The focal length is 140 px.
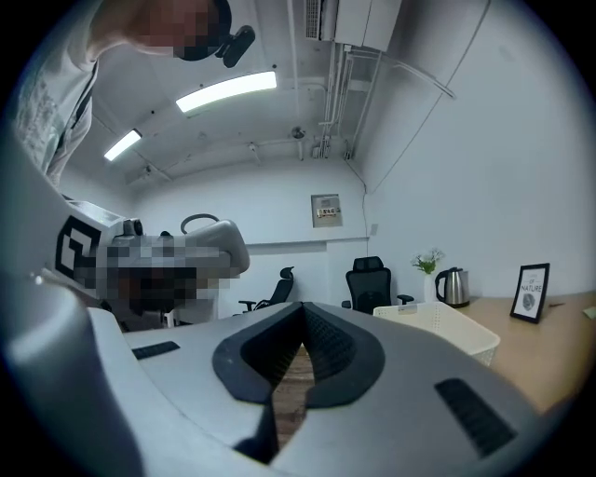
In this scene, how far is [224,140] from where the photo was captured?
205.6 cm

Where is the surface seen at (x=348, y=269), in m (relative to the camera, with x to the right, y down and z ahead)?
(0.722, 0.507, 1.988)

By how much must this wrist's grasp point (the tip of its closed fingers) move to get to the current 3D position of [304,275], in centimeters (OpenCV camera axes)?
(8.3, 53.6, 192.7)

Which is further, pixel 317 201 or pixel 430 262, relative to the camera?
pixel 317 201

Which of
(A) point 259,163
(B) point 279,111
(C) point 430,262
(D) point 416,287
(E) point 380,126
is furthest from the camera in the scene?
(A) point 259,163

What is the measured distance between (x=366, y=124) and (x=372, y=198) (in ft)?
3.699

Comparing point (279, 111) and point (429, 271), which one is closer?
point (429, 271)

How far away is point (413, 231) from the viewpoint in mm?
1185

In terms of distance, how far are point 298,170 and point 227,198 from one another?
4.438ft

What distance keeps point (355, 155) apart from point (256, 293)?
2861 millimetres

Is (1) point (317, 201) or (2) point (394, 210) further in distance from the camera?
(1) point (317, 201)

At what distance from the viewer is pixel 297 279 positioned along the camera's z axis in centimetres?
202.5

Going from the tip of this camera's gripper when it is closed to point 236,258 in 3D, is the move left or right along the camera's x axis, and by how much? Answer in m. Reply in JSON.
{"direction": "left", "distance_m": 0.079}

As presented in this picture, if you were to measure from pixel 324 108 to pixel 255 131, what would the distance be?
1.164 meters

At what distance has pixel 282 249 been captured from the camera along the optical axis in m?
2.126

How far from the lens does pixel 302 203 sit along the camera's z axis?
2217 millimetres

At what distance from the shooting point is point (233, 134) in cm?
198.1

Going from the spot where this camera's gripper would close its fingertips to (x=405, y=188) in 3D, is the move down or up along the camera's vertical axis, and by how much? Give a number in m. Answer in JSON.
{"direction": "up", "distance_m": 0.538}

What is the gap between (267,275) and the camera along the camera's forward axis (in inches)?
80.97

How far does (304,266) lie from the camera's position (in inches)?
81.07

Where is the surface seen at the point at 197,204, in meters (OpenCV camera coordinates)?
(-1.943, -0.590, 2.317)

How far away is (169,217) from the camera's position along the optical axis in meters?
2.305

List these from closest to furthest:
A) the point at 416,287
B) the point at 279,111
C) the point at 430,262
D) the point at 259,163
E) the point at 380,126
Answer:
1. the point at 430,262
2. the point at 416,287
3. the point at 380,126
4. the point at 279,111
5. the point at 259,163

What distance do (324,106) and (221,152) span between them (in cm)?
190.2

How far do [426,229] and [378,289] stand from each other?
85.5 cm

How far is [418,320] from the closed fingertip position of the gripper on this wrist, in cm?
58.1

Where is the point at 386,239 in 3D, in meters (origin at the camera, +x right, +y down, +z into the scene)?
(1.149, 0.059, 1.689)
